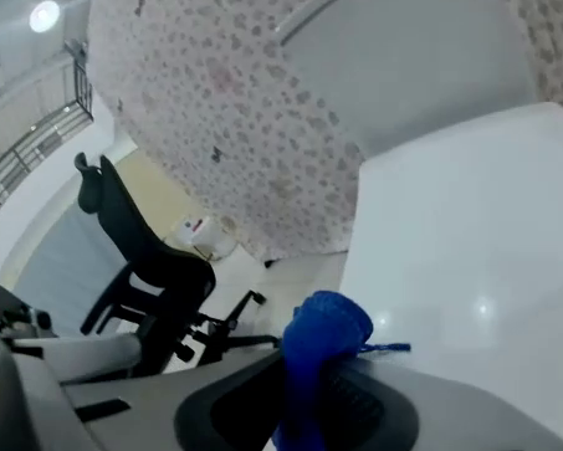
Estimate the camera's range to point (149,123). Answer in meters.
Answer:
0.849
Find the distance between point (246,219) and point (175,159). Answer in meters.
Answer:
0.519
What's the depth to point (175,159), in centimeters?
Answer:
97.6
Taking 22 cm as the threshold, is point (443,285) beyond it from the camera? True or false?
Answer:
false
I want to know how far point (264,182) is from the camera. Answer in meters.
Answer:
0.822
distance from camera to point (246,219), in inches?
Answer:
42.5
